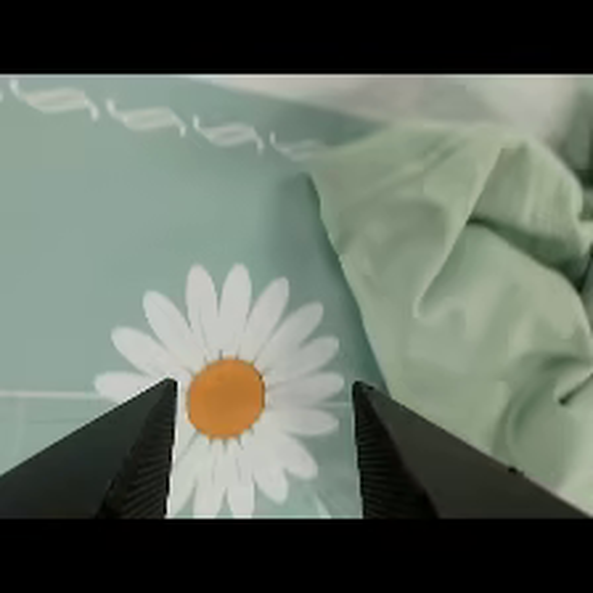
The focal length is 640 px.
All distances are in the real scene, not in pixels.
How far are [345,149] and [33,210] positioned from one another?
13.8cm

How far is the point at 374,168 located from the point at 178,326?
117mm

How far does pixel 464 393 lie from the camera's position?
342mm

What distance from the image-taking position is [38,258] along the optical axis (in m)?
0.251

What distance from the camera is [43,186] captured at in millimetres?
247

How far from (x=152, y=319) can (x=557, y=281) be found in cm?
22.2

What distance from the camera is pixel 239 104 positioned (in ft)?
0.883

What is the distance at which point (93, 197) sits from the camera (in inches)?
10.04

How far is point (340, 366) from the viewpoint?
312 millimetres

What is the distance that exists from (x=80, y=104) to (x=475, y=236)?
201 mm

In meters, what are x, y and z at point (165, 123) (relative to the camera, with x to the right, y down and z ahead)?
(-0.045, -0.075, 0.259)

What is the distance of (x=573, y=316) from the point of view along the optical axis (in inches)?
13.98

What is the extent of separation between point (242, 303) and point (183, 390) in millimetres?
47

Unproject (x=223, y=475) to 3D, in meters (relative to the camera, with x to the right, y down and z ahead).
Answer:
(-0.025, 0.079, 0.299)

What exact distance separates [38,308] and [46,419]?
47 millimetres

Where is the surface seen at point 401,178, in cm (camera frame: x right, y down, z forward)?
(6.0, -6.1, 30.5)

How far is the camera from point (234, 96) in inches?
10.54

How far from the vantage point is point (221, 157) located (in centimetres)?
27.1
